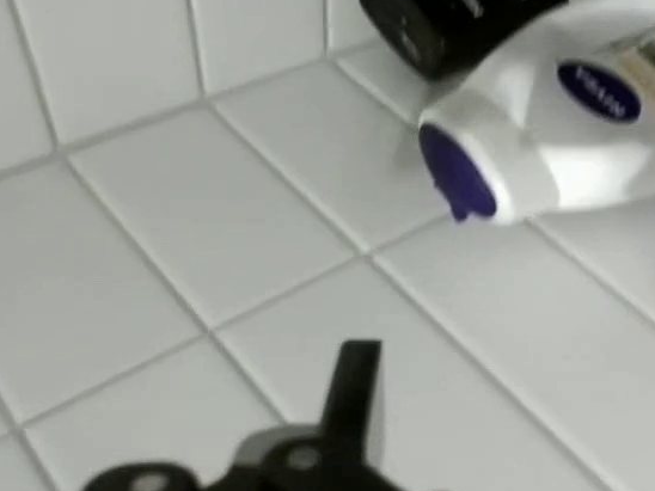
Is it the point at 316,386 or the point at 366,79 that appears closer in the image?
the point at 316,386

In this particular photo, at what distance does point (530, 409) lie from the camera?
0.329 meters

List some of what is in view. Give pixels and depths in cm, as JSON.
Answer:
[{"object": "white Nivea bottle", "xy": [648, 87], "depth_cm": 38.6}]

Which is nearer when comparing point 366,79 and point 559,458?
point 559,458

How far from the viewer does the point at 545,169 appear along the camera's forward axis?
349 mm

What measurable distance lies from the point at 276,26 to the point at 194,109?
0.060 meters

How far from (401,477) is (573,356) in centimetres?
9.0

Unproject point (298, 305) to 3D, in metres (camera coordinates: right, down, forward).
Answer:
(-0.011, 0.025, 0.371)

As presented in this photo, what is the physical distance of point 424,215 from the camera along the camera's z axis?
1.340 ft

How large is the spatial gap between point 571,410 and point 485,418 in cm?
3.4

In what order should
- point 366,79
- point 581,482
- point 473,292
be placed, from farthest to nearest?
point 366,79 → point 473,292 → point 581,482

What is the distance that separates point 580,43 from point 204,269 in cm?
19.8

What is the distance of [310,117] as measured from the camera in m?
0.462

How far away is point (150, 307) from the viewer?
14.67 inches

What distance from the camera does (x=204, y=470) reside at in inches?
12.51

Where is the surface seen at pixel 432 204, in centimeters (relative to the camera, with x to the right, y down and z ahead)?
(5.0, -1.9, 41.4)

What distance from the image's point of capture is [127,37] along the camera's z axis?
0.425 metres

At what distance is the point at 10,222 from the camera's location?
1.341 feet
